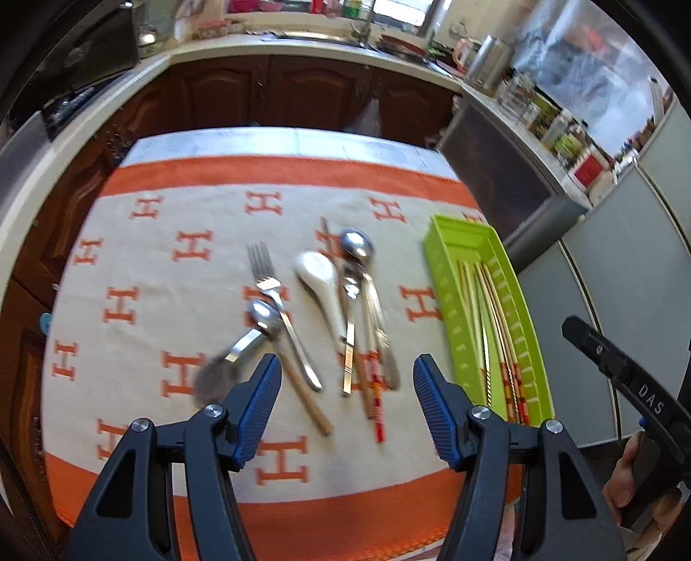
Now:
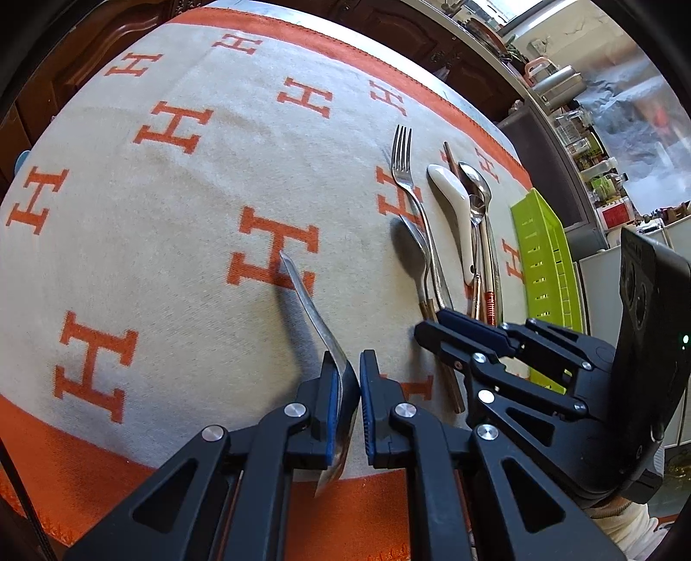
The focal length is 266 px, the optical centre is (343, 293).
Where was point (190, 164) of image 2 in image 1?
[133, 331]
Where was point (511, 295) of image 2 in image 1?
[414, 340]
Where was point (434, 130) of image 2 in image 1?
[314, 211]
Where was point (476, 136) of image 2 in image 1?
[377, 182]
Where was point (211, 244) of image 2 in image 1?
[152, 377]
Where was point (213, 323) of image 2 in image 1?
[159, 417]
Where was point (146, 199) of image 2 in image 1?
[118, 357]
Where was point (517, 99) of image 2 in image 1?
[454, 96]
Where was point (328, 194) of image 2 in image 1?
[208, 327]
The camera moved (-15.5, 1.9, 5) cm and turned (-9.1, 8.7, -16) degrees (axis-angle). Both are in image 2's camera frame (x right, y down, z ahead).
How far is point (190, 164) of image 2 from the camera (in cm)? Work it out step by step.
Same point in image 1: (133, 331)
Lens distortion: too large to triangulate
Depth by eye: about 12.2 cm
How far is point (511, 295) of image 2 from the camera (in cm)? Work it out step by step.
Same point in image 1: (414, 340)
Lens distortion: too large to triangulate
Depth by eye: about 24.3 cm
